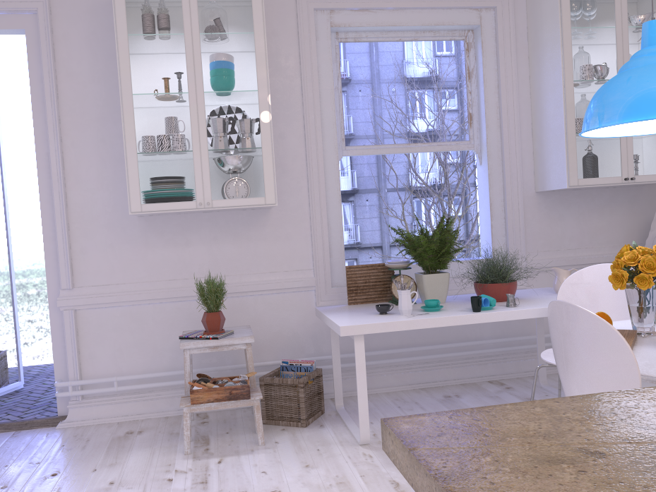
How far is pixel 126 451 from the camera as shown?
323cm

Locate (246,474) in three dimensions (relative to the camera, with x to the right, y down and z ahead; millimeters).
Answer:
(-371, 1043, 2839)

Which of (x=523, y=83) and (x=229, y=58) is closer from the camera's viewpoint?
(x=229, y=58)

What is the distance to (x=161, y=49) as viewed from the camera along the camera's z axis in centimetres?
342

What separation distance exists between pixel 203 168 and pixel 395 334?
5.43ft

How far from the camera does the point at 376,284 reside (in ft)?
12.4

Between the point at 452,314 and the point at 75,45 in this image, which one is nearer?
the point at 452,314

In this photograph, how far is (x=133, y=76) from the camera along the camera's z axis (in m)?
3.40

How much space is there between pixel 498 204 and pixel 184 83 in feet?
7.21

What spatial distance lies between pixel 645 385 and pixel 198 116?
8.46 ft

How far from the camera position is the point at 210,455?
10.2 feet

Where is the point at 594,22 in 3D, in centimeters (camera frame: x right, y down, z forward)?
(164, -137, 389)

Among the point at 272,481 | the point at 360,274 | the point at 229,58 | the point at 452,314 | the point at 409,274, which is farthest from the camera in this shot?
the point at 409,274

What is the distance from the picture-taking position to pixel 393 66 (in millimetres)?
4228

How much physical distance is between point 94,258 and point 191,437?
1250mm

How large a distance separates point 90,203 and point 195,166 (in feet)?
2.54

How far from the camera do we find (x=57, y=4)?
3690 mm

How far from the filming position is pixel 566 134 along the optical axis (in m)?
3.88

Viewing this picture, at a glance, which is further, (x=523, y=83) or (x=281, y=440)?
(x=523, y=83)

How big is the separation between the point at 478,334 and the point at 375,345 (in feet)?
2.35

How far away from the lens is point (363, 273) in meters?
3.76

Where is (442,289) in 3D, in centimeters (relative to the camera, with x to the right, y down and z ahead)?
(65, 24, 356)

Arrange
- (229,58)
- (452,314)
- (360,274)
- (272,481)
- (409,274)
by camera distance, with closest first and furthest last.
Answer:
1. (272,481)
2. (452,314)
3. (229,58)
4. (360,274)
5. (409,274)
